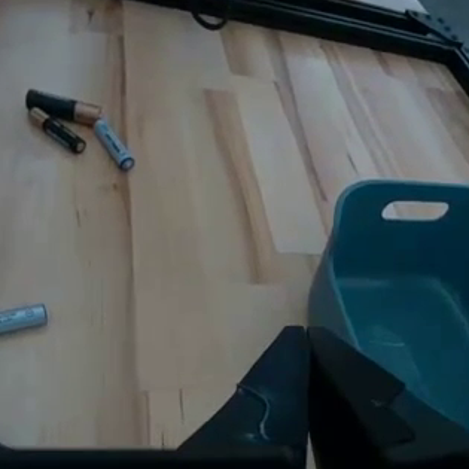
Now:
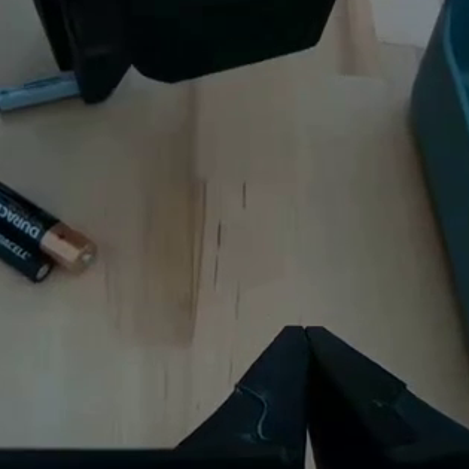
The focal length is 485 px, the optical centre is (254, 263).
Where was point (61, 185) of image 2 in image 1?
[16, 414]
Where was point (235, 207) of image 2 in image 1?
[175, 417]
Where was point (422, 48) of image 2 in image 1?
[317, 255]
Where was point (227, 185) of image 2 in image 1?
[165, 396]
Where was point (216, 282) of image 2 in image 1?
out of view
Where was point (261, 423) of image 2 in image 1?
on the gripper
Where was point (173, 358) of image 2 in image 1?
out of view
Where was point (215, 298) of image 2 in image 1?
out of view
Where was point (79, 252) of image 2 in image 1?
out of view
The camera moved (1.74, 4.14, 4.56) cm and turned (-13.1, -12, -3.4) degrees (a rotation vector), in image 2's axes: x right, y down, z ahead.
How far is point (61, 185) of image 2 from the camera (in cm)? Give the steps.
Match in image 1: (16, 414)
Lens distortion: small
Corrected for the turn = (16, 414) rotated by (13.1, 12, 3.4) degrees = (134, 282)
Parallax in y = 282 - 185 = 97 px
Pixels from centre = 282 - 263 = 19 px
Depth = (focal length * move down - pixels from centre * move ahead) / parallax = (485 * 4.14 - 19 * 4.56) / 97 = (2007.9 - 86.64) / 97 = 1921.26 / 97 = 19.8 cm
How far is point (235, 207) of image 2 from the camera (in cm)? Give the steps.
Match in image 1: (175, 417)
Lens distortion: small
Corrected for the turn = (175, 417) rotated by (13.1, 12, 3.4) degrees = (274, 298)
Parallax in y = 298 - 207 = 91 px
Pixels from centre = 298 - 263 = 35 px
Depth = (focal length * move down - pixels from centre * move ahead) / parallax = (485 * 4.14 - 35 * 4.56) / 91 = (2007.9 - 159.6) / 91 = 1848.3 / 91 = 20.3 cm
